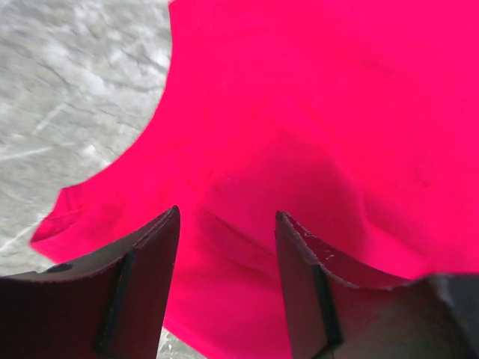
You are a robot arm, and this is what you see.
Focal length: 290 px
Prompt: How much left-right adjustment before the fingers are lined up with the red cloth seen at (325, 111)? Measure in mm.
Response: 61 millimetres right, roughly.

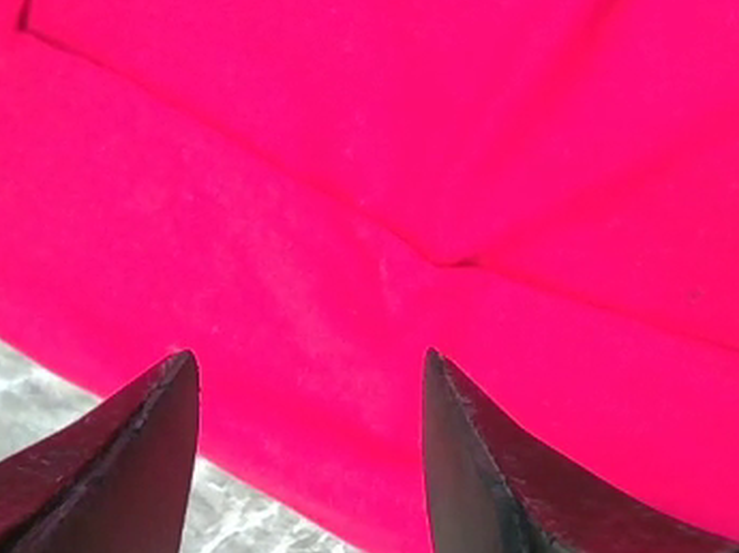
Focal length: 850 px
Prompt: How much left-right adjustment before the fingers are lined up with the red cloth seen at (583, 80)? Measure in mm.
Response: 78 millimetres right, roughly.

